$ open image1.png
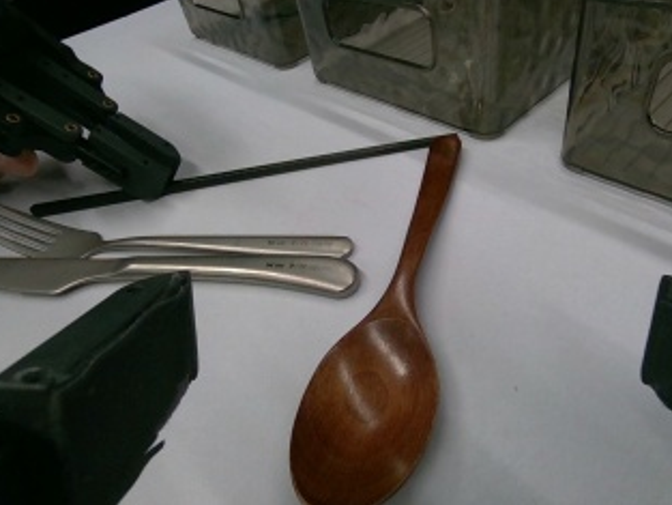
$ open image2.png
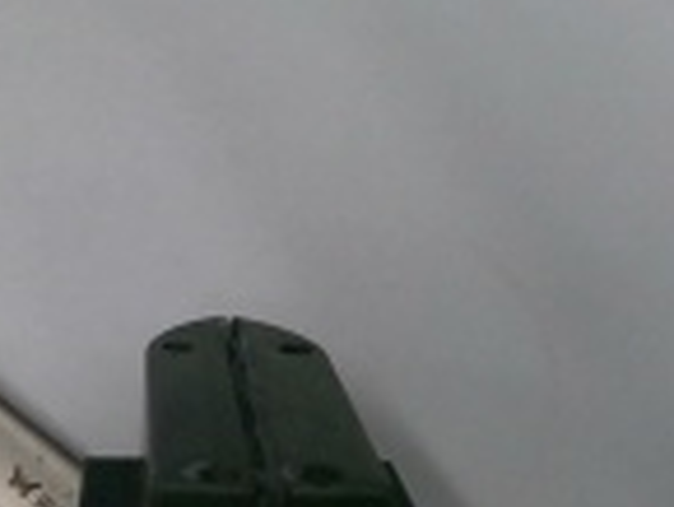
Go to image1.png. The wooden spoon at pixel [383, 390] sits 0.144 meters from the camera.
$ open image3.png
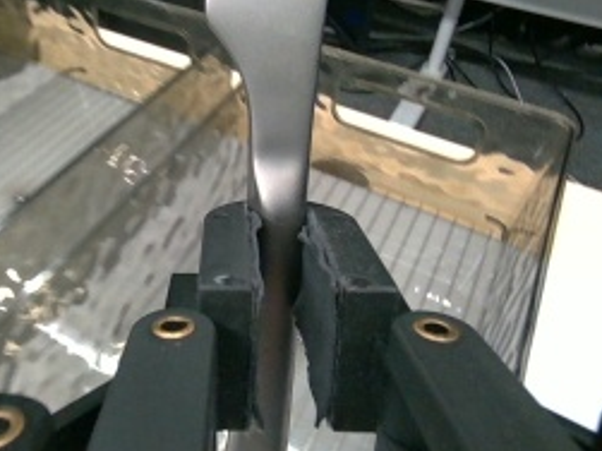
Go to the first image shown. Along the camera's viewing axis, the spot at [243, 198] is 0.246 meters out.
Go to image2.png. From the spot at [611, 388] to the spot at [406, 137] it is 0.037 meters.
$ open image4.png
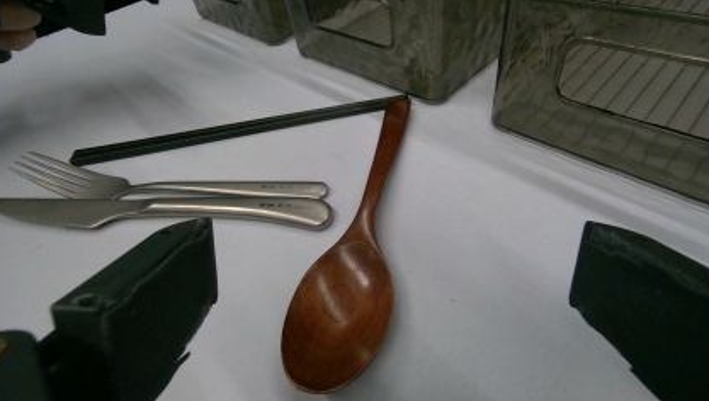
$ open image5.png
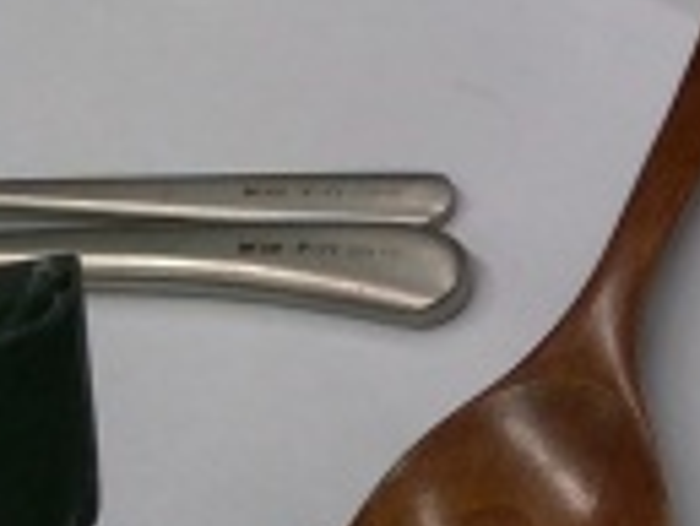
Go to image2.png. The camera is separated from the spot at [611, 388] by 0.117 meters.
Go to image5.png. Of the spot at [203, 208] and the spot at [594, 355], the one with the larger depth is the spot at [203, 208].
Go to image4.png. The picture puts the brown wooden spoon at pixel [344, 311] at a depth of 0.147 meters.
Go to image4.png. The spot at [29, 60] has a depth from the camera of 0.409 meters.
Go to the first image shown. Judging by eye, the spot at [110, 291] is 0.216 meters from the camera.
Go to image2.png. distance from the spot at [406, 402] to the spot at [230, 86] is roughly 0.046 meters
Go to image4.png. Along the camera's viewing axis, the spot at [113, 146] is 0.264 meters out.
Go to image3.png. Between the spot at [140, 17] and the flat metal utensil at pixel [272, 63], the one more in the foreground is the flat metal utensil at pixel [272, 63].
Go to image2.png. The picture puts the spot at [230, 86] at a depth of 0.130 meters.
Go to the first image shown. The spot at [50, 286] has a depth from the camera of 0.222 meters.
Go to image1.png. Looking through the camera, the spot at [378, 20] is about 0.244 meters away.
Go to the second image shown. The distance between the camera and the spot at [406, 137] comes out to 0.129 meters.
